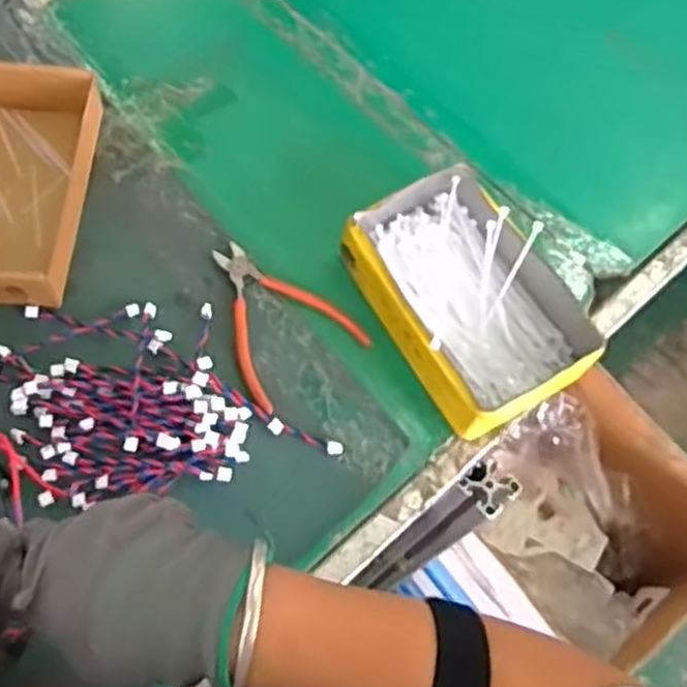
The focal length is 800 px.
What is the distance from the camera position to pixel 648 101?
31.67 inches

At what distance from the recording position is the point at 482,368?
664 millimetres

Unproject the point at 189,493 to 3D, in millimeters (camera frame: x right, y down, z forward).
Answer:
(-118, 110, 603)

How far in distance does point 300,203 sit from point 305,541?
0.298 meters

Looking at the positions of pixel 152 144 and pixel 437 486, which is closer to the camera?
pixel 437 486

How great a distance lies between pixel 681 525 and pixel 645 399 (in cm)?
51.9

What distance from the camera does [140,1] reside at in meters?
0.786

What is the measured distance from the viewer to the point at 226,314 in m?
0.660

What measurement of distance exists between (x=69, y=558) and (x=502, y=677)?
18.1cm

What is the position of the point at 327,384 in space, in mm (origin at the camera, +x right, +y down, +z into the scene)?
(-17, 31, 656)

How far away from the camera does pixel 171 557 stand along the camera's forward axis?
328 millimetres

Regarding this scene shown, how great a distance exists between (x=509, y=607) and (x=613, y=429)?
0.247 m

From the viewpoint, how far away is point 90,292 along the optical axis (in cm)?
65.1

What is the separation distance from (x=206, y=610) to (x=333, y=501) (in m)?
0.309

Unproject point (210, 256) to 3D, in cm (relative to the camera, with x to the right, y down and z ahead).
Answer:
(-11.9, -7.8, 68.6)

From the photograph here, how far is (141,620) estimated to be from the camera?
31.8cm

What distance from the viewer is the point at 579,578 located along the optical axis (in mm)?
1041

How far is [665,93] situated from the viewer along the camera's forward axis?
31.82 inches
